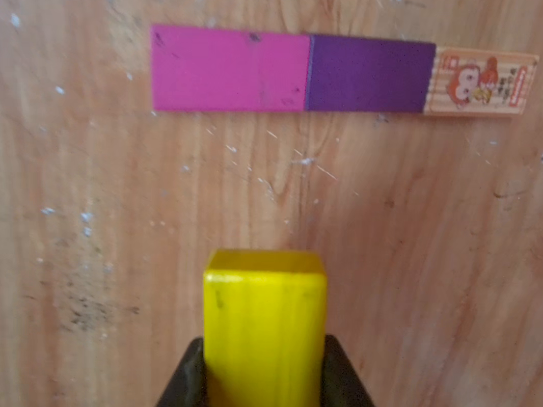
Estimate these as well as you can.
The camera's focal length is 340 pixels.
The purple block near (367, 73): which way does the magenta block near (214, 69) have to move to get there, right or left?
Answer: Right.
Would a person carrying the yellow block near (265, 294) over to the purple block near (367, 73) have to move it toward the right or the left side of the photo?
Answer: Right.
If the magenta block near (214, 69) stays put, does the yellow block near (265, 294) need a nudge closer to the camera or farther from the camera to meet it?
Answer: Farther.
would the purple block near (367, 73) travel farther from the camera or closer to it on its way to the yellow block near (265, 294)?
Answer: Closer.
Within the camera frame, is the yellow block near (265, 294) situated up or down from the magenta block near (214, 69)?
Answer: Down.
